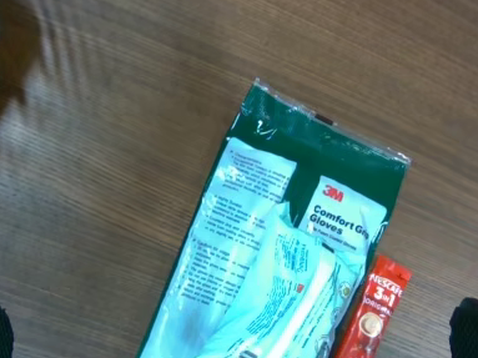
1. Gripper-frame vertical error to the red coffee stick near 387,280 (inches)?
5.0 inches down
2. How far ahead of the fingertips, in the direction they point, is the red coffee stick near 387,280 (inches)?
6.7 inches
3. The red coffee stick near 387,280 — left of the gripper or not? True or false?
False
